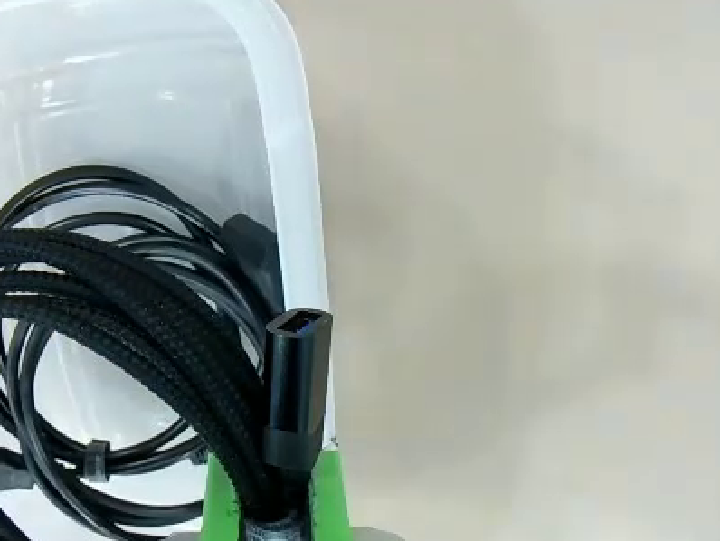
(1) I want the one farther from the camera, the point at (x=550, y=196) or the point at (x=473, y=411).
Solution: point at (x=473, y=411)
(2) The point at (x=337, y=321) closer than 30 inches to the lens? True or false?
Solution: true
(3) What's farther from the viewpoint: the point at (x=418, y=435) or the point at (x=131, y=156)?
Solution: point at (x=418, y=435)
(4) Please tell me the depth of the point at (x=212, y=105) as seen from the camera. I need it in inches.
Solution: 11.1
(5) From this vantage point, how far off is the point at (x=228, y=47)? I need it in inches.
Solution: 10.7
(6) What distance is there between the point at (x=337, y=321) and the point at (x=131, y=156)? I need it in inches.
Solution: 5.0
